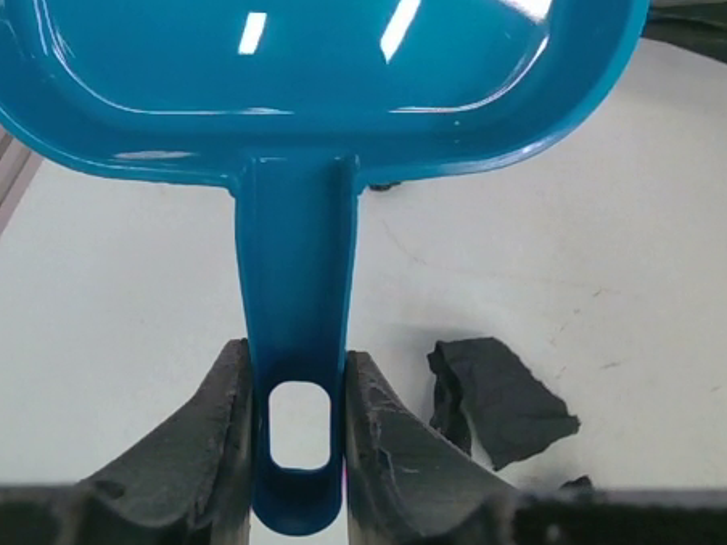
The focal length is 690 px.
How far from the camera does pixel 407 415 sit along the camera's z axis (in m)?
0.103

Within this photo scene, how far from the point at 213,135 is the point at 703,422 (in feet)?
1.184

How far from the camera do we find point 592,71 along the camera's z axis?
118mm

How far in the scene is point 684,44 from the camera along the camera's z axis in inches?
13.75

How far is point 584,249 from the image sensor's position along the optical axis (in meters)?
0.449

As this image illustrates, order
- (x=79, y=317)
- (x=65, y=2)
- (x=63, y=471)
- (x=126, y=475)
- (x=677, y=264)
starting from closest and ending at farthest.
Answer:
1. (x=126, y=475)
2. (x=65, y=2)
3. (x=63, y=471)
4. (x=79, y=317)
5. (x=677, y=264)

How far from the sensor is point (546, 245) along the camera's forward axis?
0.448 metres

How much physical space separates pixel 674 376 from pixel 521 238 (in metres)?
0.120

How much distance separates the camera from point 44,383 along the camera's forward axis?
37.0 centimetres

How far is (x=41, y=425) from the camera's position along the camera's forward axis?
35.8 centimetres

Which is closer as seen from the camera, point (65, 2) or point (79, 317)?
point (65, 2)

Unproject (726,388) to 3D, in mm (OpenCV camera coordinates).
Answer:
(206, 66, 407)

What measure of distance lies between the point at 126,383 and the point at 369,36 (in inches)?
11.77

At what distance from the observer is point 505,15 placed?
12.8cm

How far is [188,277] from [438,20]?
1.026 ft

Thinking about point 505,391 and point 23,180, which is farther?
point 23,180

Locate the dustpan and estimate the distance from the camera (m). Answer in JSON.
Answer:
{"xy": [290, 8], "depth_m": 0.126}

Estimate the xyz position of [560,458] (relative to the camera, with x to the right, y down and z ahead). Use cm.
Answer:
(10.5, 10.0, 37.6)
